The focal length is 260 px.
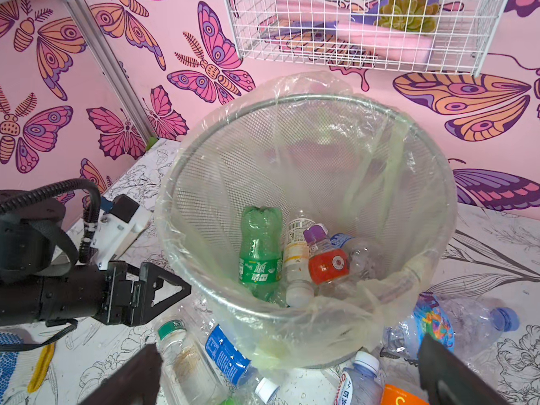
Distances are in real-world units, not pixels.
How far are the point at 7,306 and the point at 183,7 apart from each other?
1.735 ft

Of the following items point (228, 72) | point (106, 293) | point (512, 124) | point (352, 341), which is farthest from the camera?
point (228, 72)

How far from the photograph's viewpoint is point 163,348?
1.480 feet

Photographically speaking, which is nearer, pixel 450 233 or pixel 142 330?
pixel 450 233

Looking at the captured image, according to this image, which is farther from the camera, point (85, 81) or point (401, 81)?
point (85, 81)

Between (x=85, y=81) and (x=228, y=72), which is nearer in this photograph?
(x=228, y=72)

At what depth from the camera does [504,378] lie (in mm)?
340

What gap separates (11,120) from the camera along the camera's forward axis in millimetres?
595

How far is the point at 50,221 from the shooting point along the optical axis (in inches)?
10.55

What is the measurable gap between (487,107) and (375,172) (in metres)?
0.248

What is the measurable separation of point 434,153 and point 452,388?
21.4cm

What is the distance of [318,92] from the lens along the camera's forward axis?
1.060 feet

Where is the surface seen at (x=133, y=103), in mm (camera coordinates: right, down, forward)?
(-385, -263, 799)

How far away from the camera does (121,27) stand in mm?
644

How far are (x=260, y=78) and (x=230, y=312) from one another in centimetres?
50.0

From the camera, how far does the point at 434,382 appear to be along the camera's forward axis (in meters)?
0.082

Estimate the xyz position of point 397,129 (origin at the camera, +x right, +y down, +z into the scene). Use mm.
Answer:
(138, -74, 278)

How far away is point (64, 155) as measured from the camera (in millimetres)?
694

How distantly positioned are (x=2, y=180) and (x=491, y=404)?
82.1cm

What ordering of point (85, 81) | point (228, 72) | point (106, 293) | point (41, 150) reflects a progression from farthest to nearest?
point (85, 81), point (41, 150), point (228, 72), point (106, 293)

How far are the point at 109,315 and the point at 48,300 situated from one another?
0.188 feet

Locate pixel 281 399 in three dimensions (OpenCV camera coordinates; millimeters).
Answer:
(17, 266, 378)

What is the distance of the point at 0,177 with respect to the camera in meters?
0.597
